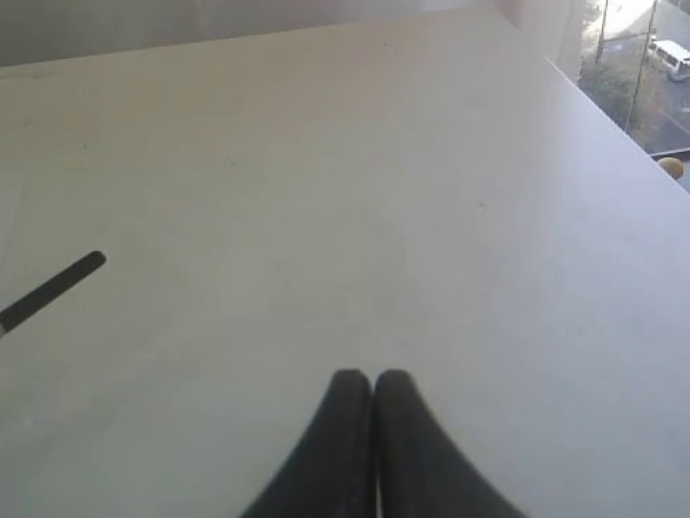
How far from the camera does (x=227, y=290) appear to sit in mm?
390

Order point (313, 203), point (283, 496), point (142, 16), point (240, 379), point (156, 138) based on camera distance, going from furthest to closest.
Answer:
point (142, 16), point (156, 138), point (313, 203), point (240, 379), point (283, 496)

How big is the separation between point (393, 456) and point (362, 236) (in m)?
0.337

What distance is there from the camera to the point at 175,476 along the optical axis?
29.7 centimetres

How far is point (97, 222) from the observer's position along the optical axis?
0.454 m

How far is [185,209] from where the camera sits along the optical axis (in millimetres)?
460

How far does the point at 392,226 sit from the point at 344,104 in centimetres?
18.2

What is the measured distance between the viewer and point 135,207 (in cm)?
46.5

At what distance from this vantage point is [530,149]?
49.6 cm

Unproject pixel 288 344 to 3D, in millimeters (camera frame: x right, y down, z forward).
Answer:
(-28, 43, 354)

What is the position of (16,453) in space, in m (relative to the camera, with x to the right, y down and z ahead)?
(-0.142, 0.084, 0.311)

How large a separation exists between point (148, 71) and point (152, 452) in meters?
0.442

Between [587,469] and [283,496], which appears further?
[587,469]

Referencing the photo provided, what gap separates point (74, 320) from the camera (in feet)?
1.243

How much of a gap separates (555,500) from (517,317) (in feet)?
0.345

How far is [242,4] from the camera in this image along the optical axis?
737 millimetres

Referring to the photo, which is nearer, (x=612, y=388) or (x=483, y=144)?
(x=612, y=388)

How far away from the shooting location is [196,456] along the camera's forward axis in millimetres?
304

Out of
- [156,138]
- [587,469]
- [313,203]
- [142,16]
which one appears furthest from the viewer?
[142,16]

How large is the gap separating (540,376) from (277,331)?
132 mm

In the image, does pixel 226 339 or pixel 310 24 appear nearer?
pixel 226 339

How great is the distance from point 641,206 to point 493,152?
0.110 metres

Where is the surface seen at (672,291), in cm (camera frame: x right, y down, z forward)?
(17.2, 1.7, 36.8)
